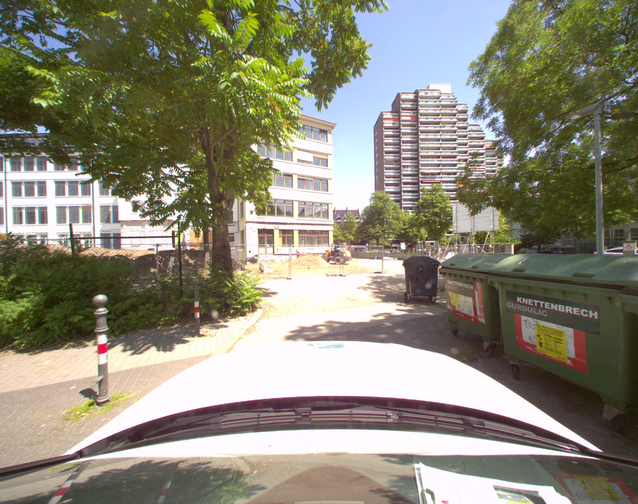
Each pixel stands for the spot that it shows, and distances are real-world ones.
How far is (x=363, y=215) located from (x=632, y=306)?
4531 cm

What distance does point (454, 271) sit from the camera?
12.9ft

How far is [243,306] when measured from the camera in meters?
5.77

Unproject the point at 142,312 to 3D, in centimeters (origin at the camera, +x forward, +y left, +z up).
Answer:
(477, 361, -122)

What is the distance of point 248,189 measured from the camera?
5039mm

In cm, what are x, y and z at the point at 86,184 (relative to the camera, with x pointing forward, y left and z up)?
(575, 571, 157)

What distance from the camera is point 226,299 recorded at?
18.6ft

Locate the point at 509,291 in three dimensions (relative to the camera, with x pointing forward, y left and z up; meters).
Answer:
(2.76, -2.15, -0.47)

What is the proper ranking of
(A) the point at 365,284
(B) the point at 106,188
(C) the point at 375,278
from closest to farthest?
(B) the point at 106,188, (A) the point at 365,284, (C) the point at 375,278

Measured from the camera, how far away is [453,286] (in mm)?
4028

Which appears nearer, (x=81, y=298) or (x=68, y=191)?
(x=81, y=298)

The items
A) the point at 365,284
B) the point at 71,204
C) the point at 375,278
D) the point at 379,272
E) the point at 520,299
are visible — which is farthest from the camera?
the point at 71,204

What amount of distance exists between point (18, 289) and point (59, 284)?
0.81m

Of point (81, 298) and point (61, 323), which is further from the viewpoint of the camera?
point (81, 298)

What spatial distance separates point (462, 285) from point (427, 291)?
340 cm

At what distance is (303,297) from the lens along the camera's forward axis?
824cm

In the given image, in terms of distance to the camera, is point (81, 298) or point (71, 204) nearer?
point (81, 298)

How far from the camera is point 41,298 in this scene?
398 centimetres

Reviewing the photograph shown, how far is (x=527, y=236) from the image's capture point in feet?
138

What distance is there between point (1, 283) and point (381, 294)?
8.98m

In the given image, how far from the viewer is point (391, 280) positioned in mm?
12876

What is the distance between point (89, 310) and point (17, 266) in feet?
5.63

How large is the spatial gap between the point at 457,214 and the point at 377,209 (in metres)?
17.5
